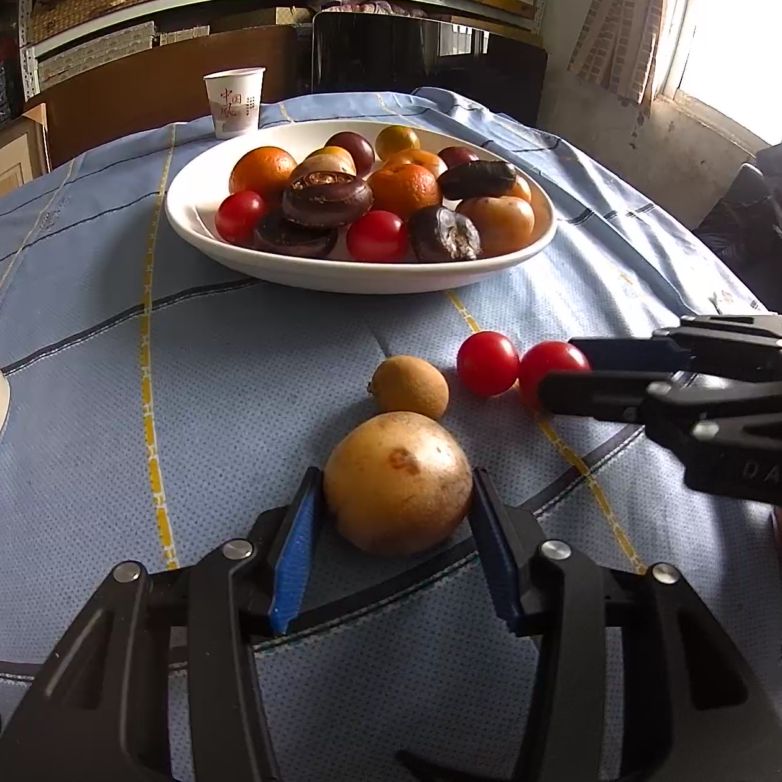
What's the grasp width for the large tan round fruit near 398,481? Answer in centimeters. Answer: 4.2 centimeters
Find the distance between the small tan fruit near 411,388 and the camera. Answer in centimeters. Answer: 13.2 centimeters
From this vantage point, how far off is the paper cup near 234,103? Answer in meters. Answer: 0.316 meters
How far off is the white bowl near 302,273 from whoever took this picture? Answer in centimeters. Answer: 14.8 centimeters
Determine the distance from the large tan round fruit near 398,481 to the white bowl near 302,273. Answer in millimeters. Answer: 95 millimeters
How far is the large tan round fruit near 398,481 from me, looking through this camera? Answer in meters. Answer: 0.099 meters
